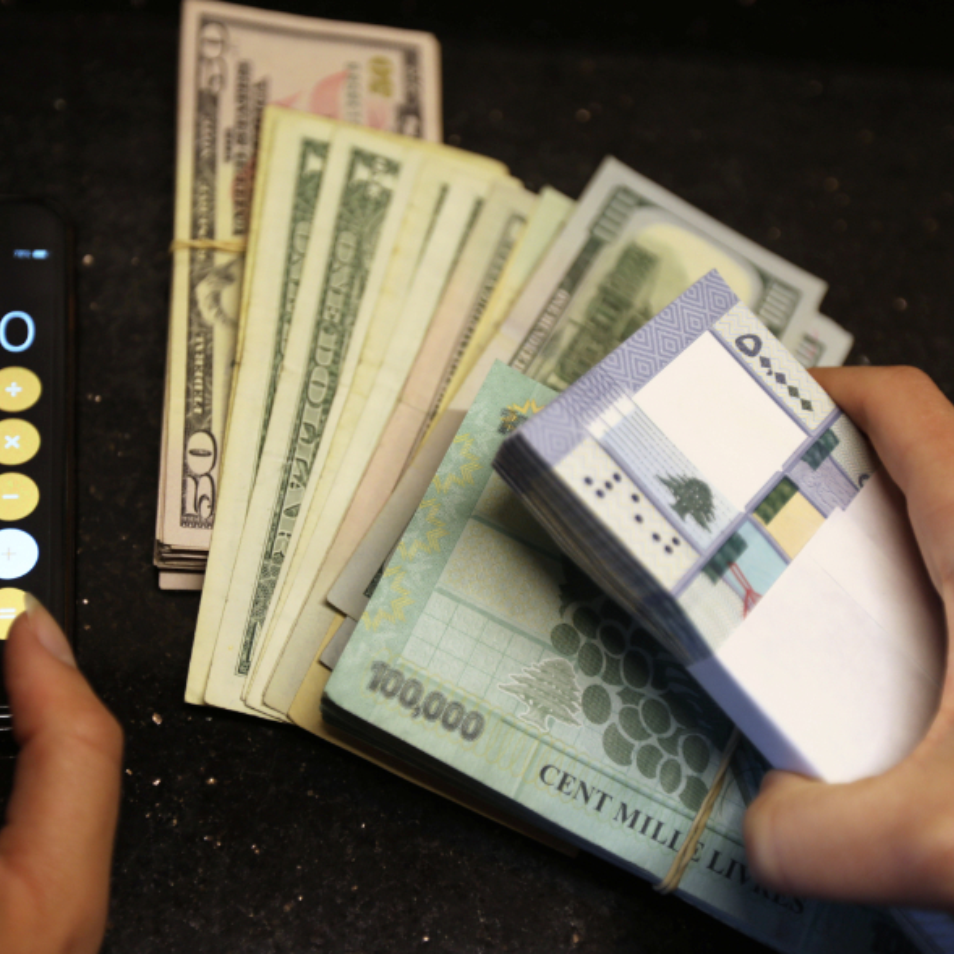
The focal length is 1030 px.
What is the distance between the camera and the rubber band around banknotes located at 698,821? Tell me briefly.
From the lens, the rubber band around banknotes located at 698,821 is about 23.2cm away.

